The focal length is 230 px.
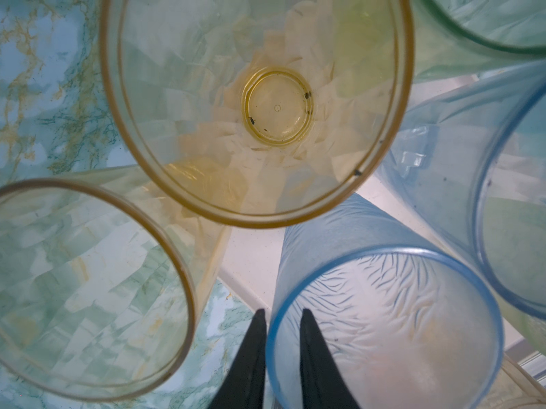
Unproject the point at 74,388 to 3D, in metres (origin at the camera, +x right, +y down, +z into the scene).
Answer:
(-0.076, 0.066, 0.094)

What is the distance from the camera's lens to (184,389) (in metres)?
0.286

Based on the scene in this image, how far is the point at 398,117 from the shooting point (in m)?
0.064

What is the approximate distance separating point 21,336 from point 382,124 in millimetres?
152

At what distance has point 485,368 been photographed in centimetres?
9.0

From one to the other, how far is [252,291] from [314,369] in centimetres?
18.3

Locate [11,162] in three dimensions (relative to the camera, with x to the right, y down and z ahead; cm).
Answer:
(-24.4, -3.8, 21.8)

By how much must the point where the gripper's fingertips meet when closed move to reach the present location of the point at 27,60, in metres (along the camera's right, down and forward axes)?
(-0.210, -0.159, 0.094)

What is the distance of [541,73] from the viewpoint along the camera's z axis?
6.0 centimetres

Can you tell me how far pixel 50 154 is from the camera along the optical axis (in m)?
0.214

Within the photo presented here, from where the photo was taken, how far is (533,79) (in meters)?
0.061

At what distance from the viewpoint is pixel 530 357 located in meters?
0.250

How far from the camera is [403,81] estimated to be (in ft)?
0.202

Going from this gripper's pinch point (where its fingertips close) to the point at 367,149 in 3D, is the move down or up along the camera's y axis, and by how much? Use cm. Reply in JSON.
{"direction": "up", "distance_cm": 6.1}

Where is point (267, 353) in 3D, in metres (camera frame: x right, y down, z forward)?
(-0.002, 0.049, 0.084)

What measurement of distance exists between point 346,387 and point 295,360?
0.121 feet

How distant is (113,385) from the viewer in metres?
0.096

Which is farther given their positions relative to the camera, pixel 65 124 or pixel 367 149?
pixel 65 124

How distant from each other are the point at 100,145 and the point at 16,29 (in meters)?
0.102

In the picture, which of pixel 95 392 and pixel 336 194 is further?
pixel 95 392

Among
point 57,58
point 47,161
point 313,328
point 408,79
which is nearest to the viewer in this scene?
point 408,79

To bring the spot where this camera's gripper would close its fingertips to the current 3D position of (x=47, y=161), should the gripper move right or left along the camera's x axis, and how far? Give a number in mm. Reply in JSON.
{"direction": "left", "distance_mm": 211}

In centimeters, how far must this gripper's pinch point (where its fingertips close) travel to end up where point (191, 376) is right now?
25.1

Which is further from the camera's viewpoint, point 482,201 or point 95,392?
point 95,392

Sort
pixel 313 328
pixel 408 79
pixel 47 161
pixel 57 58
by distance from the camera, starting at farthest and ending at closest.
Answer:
pixel 47 161 → pixel 57 58 → pixel 313 328 → pixel 408 79

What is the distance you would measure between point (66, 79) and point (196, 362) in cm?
29.5

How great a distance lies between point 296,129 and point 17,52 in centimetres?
24.1
